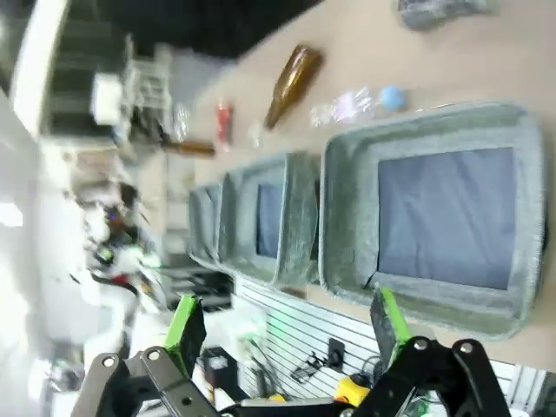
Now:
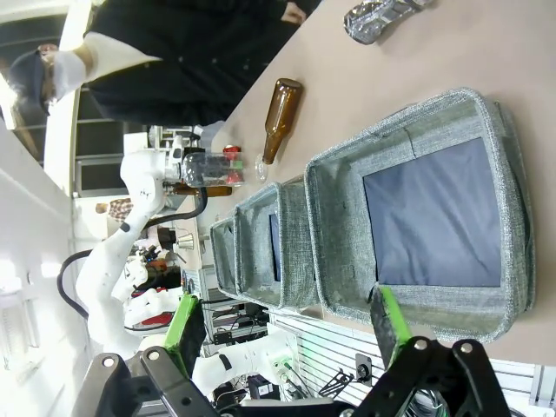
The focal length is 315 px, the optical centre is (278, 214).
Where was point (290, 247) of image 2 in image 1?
[291, 222]
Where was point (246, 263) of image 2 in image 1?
[229, 233]
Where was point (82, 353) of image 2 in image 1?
[35, 309]
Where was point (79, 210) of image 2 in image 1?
[43, 156]
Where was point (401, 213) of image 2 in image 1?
[415, 204]
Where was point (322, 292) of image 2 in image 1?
[323, 274]
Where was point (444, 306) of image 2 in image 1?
[447, 302]
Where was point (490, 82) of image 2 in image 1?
[527, 98]
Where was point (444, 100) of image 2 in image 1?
[493, 105]
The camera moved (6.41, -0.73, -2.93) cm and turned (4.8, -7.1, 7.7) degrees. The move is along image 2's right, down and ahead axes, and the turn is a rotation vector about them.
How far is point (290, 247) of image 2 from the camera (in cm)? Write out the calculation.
Match in image 1: (291, 222)
Lens distortion: small
Corrected for the turn = (291, 222) rotated by (-4.8, 7.1, -7.7) degrees = (333, 244)
Shift in x = 333 - 290 = 43 px
Pixels from centre = 333 - 278 = 55 px
Depth = (focal length * move right - pixels from centre * move ahead) / shift = (315 * 6.41 - 55 * (-2.93)) / 43 = (2019.15 - (-161.15)) / 43 = 2180.3 / 43 = 50.7 cm
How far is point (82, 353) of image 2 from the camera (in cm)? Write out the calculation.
Match in image 1: (35, 309)
Lens distortion: too large to triangulate
Estimated depth ≈ 377.8 cm
